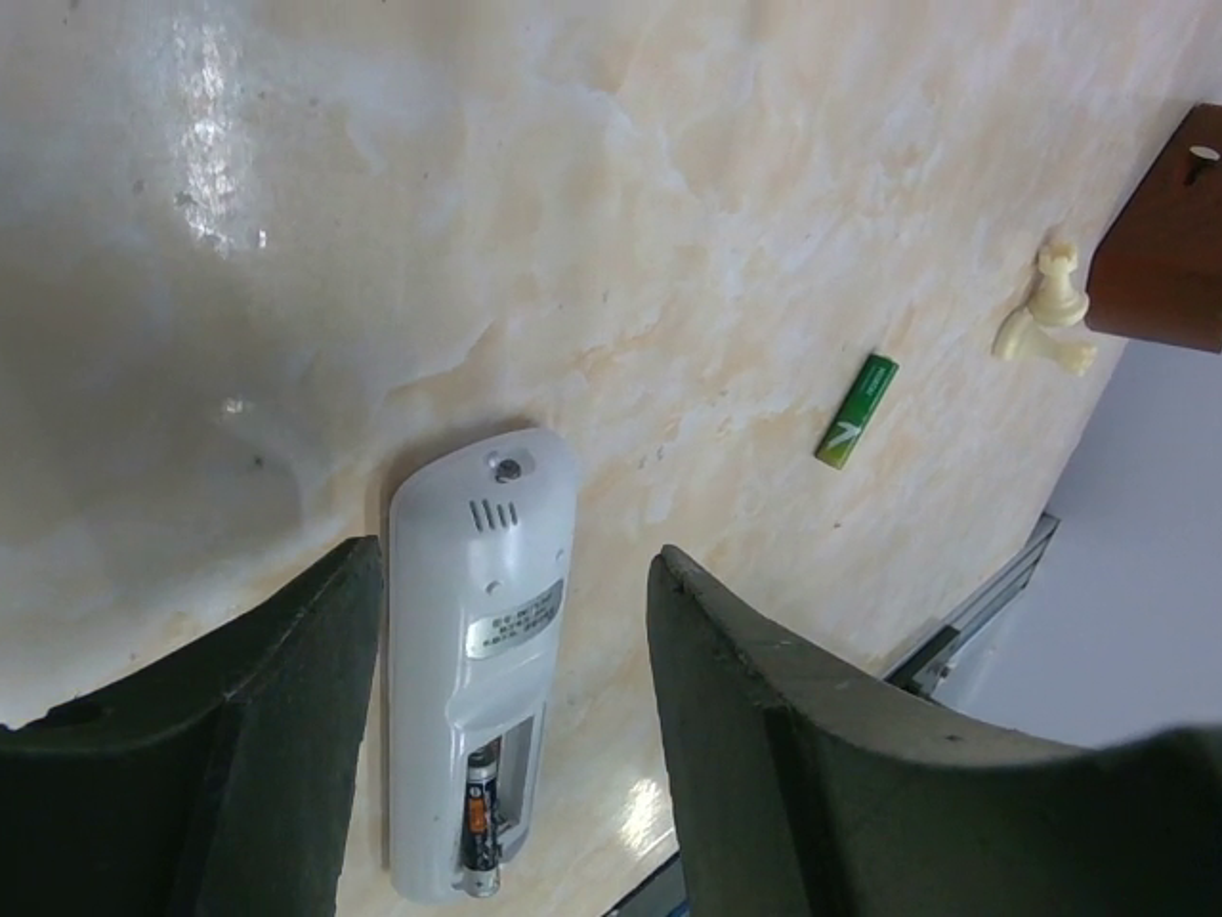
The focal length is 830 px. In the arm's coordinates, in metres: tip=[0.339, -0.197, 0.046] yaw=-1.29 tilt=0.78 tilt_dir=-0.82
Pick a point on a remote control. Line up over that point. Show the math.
Remote control: at (478, 610)
Going straight down, the gripper lands at: (445, 521)
Gap right in the image ≈ 0.003 m
Gap up in the image ≈ -0.022 m
Image right, in the arm's axes = (cos(yaw), sin(yaw)) = (cos(-1.29), sin(-1.29)) = (0.277, -0.961)
Image up, in the arm's axes = (-sin(yaw), cos(yaw)) = (0.961, 0.277)
Move = gap right × image right + gap up × image up = 0.003 × (0.277, -0.961) + (-0.022) × (0.961, 0.277) = (-0.020, -0.009) m
New position = tip + move = (0.339, -0.197) + (-0.020, -0.009) = (0.319, -0.206) m
Length of the move = √((-0.020)² + (-0.009)²) = 0.022 m
Lined up before the move (within 0.02 m)? 0.022 ≥ 0.02, so no
